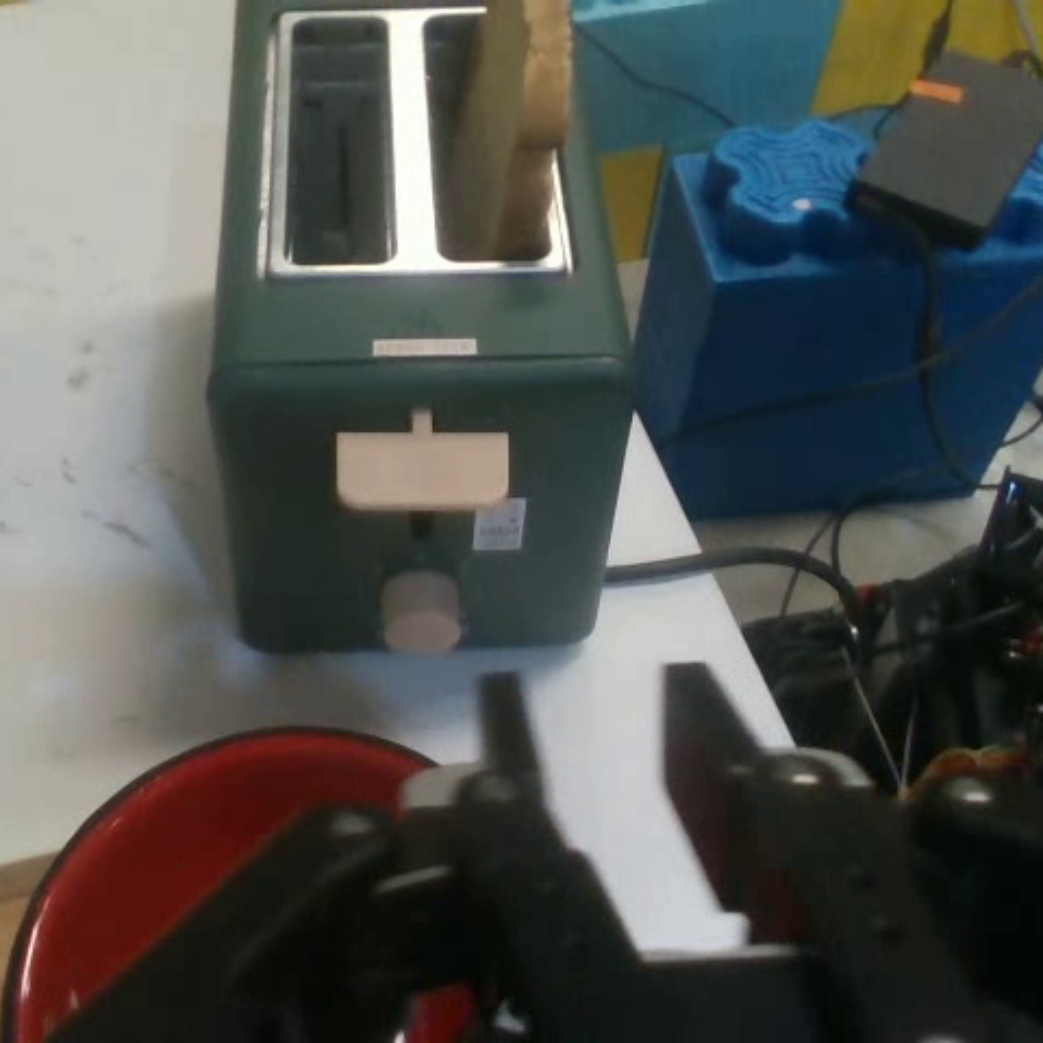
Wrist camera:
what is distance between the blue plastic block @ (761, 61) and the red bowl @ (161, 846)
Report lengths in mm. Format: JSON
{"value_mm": 1091}

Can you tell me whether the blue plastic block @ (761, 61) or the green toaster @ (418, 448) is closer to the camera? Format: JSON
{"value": "green toaster"}

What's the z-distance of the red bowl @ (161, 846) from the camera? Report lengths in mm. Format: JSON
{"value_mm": 425}

